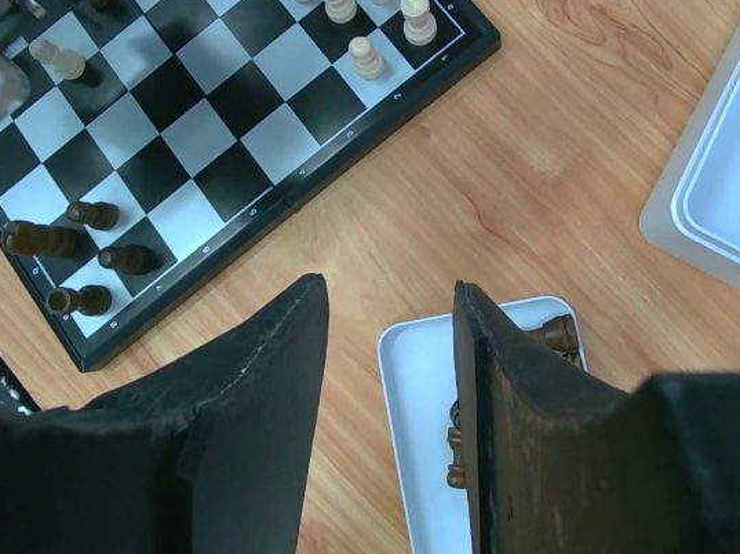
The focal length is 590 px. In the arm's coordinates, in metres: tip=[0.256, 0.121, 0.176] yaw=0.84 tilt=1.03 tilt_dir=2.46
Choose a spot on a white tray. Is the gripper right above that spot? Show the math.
White tray: at (415, 347)
Where the gripper would land: (427, 300)
Gap right in the picture ≈ -0.006 m
Gap up in the picture ≈ -0.024 m
Picture right, in the arm's axes = (cos(yaw), sin(yaw)) = (cos(0.84), sin(0.84)) = (0.667, 0.745)
Picture up, in the arm's axes = (-sin(yaw), cos(yaw)) = (-0.745, 0.667)
Move = gap right × picture right + gap up × picture up = -0.006 × (0.667, 0.745) + (-0.024) × (-0.745, 0.667) = (0.014, -0.020) m
Target = tip + move = (0.256, 0.121) + (0.014, -0.020) = (0.270, 0.101) m
Length of the move = √(0.014² + (-0.020)²) = 0.024 m
Lined up (within 0.02 m)? 0.024 ≥ 0.02, so no
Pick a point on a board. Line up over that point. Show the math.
Board: at (221, 116)
Where the gripper would land: (427, 300)
Gap right in the picture ≈ -0.110 m
Gap up in the picture ≈ 0.099 m
Picture right, in the arm's axes = (cos(yaw), sin(yaw)) = (cos(0.84), sin(0.84)) = (0.667, 0.745)
Picture up, in the arm's axes = (-sin(yaw), cos(yaw)) = (-0.745, 0.667)
Move = gap right × picture right + gap up × picture up = -0.110 × (0.667, 0.745) + 0.099 × (-0.745, 0.667) = (-0.147, -0.016) m
Target = tip + move = (0.256, 0.121) + (-0.147, -0.016) = (0.109, 0.105) m
Length of the move = √((-0.147)² + (-0.016)²) = 0.148 m
Lined up before moving (within 0.02 m)? 0.148 ≥ 0.02, so no
